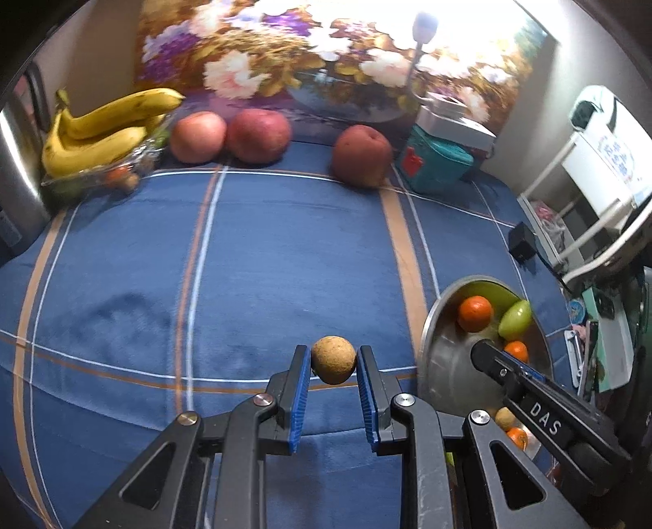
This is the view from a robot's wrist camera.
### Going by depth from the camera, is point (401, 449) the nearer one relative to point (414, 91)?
yes

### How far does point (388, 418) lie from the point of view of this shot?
7.2 cm

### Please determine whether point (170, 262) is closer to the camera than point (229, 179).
yes

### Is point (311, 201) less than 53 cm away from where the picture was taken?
yes

